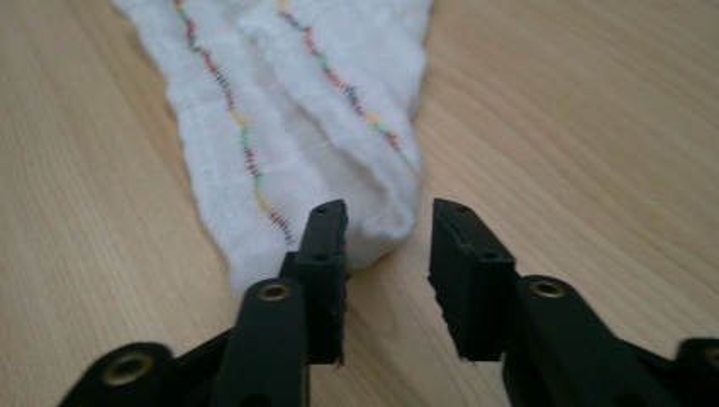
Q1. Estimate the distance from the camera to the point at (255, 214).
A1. 0.153 meters.

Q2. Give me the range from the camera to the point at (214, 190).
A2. 0.159 meters.

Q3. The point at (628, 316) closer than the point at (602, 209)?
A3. Yes.

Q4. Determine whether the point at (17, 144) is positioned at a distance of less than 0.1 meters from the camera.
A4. No.

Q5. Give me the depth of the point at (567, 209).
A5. 0.169 meters.

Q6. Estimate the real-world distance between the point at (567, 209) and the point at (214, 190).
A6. 0.159 meters.

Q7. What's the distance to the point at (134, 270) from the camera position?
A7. 0.141 meters.

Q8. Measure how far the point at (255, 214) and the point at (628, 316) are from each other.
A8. 0.156 meters.

